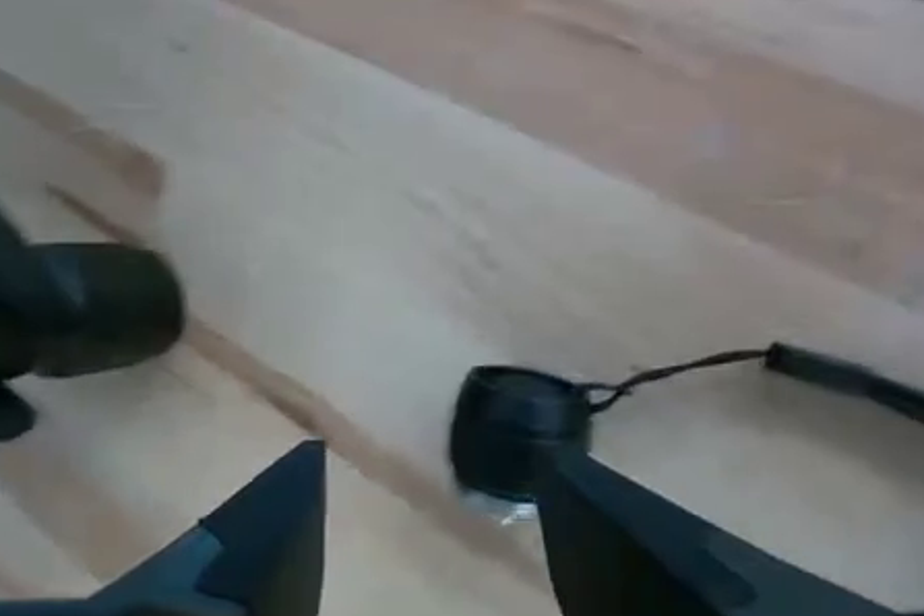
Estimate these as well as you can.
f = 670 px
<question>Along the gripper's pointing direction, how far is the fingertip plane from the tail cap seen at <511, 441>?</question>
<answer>3.6 centimetres</answer>
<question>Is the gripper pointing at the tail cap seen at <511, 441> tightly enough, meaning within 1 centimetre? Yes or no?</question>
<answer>No</answer>
